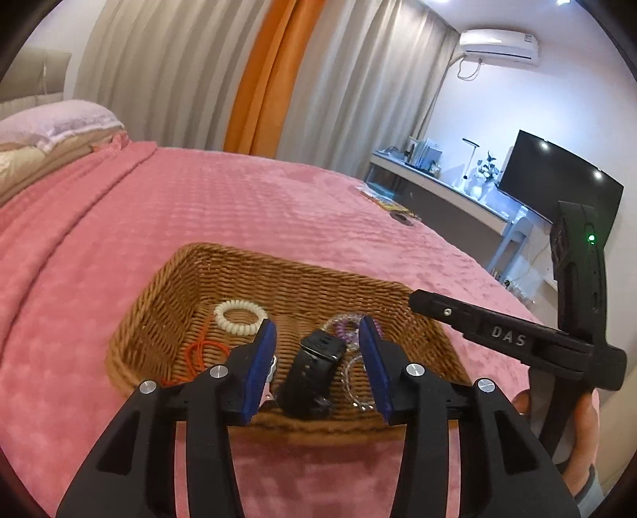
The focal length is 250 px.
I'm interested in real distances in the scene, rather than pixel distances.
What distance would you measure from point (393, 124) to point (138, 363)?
96.66 inches

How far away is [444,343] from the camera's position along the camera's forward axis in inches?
8.60

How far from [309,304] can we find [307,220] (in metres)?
0.323

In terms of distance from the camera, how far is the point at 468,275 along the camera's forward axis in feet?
1.938

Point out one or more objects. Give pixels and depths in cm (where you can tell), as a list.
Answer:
- black watch (315, 367): 13.8 cm
- desk (438, 187): 144.1 cm
- wicker basket (279, 275): 26.6 cm
- cream spiral ring (240, 318)
- orange cord (203, 351)
- clear bead bracelet (354, 383)

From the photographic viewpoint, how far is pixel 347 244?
0.504 metres

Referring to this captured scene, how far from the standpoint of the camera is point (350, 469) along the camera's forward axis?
0.469 feet

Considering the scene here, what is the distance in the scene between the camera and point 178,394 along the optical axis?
67mm

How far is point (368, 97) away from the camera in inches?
68.70

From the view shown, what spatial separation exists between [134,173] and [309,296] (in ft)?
2.180

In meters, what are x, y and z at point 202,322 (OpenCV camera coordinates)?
(-0.117, 0.059, 0.222)

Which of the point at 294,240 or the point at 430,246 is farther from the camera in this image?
the point at 430,246

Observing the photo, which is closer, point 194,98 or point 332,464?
point 332,464

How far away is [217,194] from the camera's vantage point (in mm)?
553

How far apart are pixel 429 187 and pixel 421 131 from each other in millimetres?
1031

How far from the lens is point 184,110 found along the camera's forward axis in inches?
50.21

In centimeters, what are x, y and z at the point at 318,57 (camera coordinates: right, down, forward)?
(0.4, -161.7, 142.1)

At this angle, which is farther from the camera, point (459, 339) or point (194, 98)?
point (194, 98)
